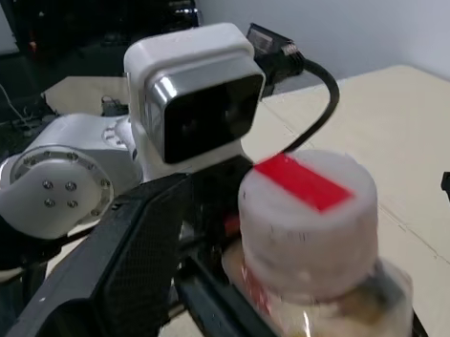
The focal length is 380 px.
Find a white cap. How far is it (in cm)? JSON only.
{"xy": [304, 251], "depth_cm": 9.7}
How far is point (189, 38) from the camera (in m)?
0.138
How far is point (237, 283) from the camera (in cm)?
12.6
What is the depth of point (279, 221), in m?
0.097
